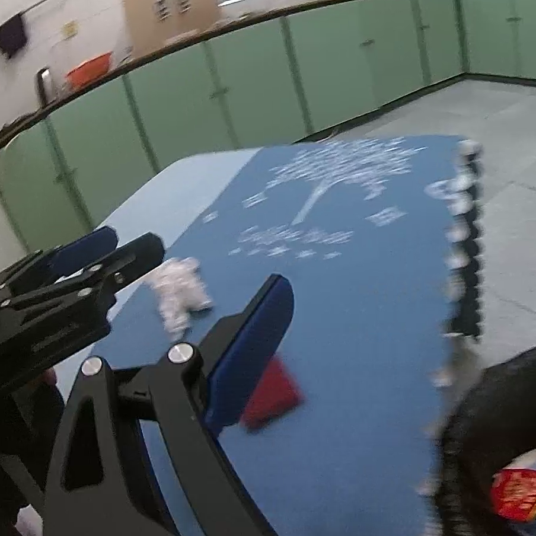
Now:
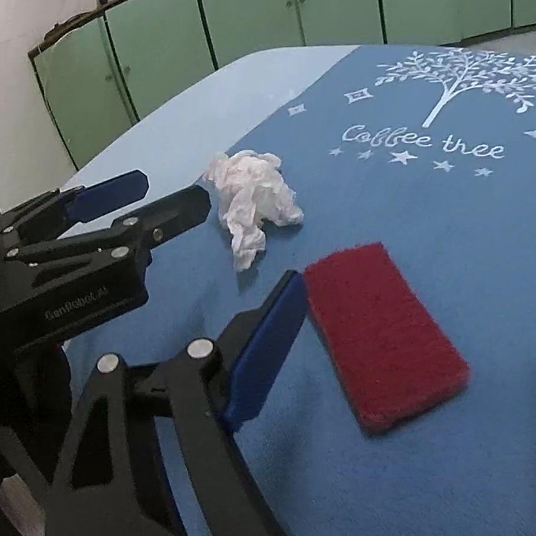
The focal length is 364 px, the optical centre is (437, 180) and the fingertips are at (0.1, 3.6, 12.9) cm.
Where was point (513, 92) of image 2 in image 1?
[370, 179]
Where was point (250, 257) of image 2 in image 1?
[180, 332]
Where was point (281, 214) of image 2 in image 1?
[198, 302]
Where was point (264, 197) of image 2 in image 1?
[185, 291]
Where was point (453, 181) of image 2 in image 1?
[311, 265]
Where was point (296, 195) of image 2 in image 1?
[207, 287]
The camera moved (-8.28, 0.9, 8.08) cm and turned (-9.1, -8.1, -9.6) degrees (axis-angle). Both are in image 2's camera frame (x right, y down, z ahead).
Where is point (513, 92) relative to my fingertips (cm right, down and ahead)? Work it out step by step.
Same point in image 1: (370, 179)
Lens distortion: small
Without the rotation = (370, 179) rotated by (9.1, 8.1, 9.6) degrees = (427, 114)
Shift in x = 427 - 513 = -86 px
Pixels from centre = 427 - 437 = -10 px
Depth = (focal length × move right - pixels from centre × move ahead) / shift = (364 × (-8.28) - (-10) × 8.08) / (-86) = (-3013.92 - (-80.8)) / (-86) = -2933.12 / (-86) = 34.1 cm
Right of the camera ≈ 7.4 cm
Down from the camera ≈ -8.5 cm
Offset = (right, down, depth) - fingertips = (7.4, -8.5, 34.1) - (0.1, 3.6, 12.9) = (7.3, -12.1, 21.2) cm
Would the fingertips close on that exact spot? no
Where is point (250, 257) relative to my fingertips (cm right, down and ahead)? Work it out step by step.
Same point in image 1: (180, 332)
Lens distortion: too large to triangulate
Depth ≈ 16.9 cm
Right of the camera ≈ -9.8 cm
Down from the camera ≈ 4.0 cm
Offset = (right, down, depth) - fingertips = (-9.8, 4.0, 16.9) - (0.1, 3.6, 12.9) = (-9.9, 0.4, 4.0) cm
Would the fingertips close on that exact spot? no
